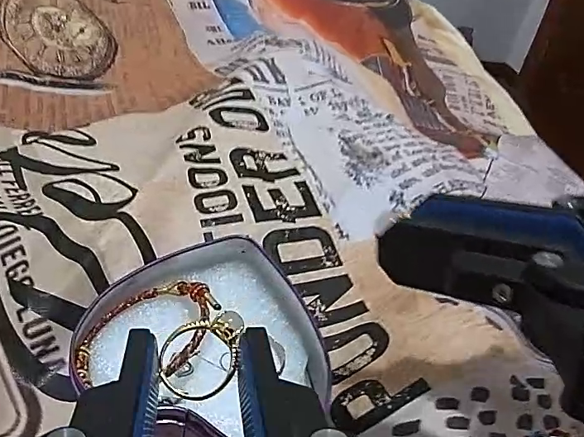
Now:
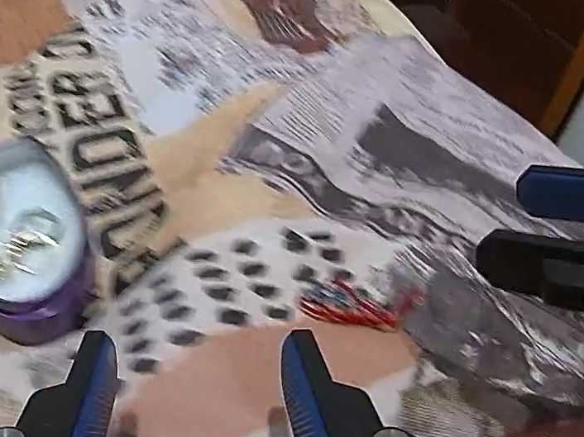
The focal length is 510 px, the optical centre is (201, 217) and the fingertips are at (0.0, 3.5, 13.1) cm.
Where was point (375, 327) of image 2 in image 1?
out of view
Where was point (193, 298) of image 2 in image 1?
out of view
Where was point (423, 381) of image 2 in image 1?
out of view
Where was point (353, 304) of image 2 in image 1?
out of view
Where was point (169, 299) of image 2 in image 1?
out of view
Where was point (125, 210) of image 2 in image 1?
[333, 328]
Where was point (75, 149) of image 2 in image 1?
[271, 247]
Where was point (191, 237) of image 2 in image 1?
[433, 380]
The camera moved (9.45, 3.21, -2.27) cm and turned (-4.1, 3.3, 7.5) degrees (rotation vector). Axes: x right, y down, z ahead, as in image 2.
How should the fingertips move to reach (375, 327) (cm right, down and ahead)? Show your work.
Same point in image 1: out of view, so can't triangulate
Depth by eye: about 18.7 cm
Right of the camera: about 6.8 cm
Down from the camera: about 4.3 cm
Offset = (right, down, depth) - fingertips = (6.8, 4.3, 18.7) - (0.0, 3.5, 13.1) = (6.8, 0.8, 5.6) cm
Between the fingers? no
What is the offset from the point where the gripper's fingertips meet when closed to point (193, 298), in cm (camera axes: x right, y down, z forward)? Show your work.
Same point in image 1: out of view, so can't triangulate
Depth by eye: about 19.2 cm
Right of the camera = (x - centre x) * depth / focal length = (193 - 201) * 19.2 / 510 = -0.3 cm
Down from the camera = (y - centre y) * depth / focal length = (298 - 217) * 19.2 / 510 = 3.0 cm
Offset = (right, down, depth) - fingertips = (-0.3, 3.0, 19.2) - (0.0, 3.5, 13.1) = (-0.3, -0.5, 6.1) cm
Between the fingers? no
